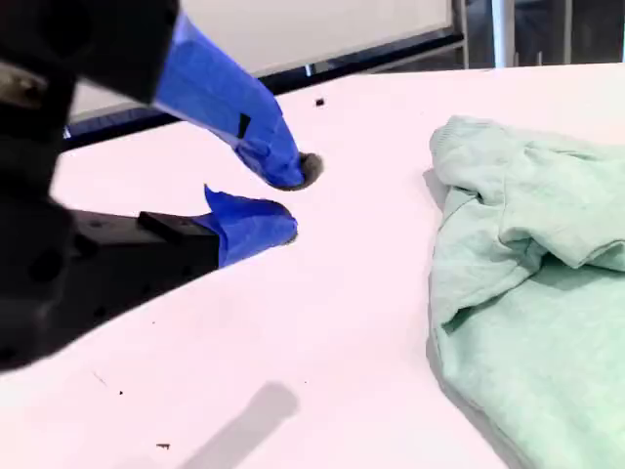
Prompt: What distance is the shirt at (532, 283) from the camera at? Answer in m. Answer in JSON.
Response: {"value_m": 0.183}

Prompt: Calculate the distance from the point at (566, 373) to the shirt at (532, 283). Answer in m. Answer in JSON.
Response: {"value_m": 0.053}

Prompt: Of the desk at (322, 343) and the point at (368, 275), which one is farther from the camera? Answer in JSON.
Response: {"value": "point at (368, 275)"}

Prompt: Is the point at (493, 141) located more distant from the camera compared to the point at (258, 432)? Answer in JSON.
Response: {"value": true}

